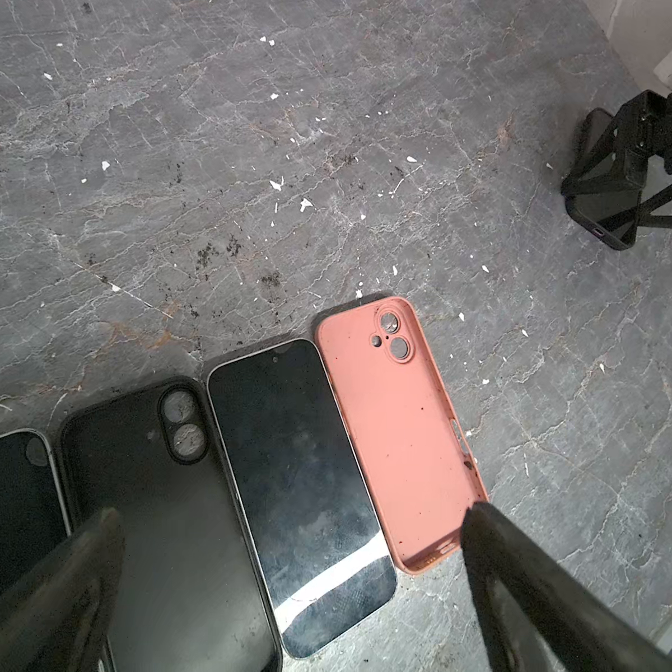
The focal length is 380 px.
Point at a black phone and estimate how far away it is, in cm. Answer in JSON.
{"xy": [302, 488], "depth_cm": 21.8}
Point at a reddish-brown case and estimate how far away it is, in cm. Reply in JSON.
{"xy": [417, 463], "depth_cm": 24.3}
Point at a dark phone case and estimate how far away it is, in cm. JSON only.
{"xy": [190, 617], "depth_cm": 18.6}
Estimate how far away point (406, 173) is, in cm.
31.3
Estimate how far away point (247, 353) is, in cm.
23.3
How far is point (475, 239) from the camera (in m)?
0.314
